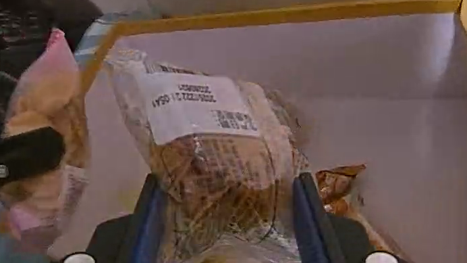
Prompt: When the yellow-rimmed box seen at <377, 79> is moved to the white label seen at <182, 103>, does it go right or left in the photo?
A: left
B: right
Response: A

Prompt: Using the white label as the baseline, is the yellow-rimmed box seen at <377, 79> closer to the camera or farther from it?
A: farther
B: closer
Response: A

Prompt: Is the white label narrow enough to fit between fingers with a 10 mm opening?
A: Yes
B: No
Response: B

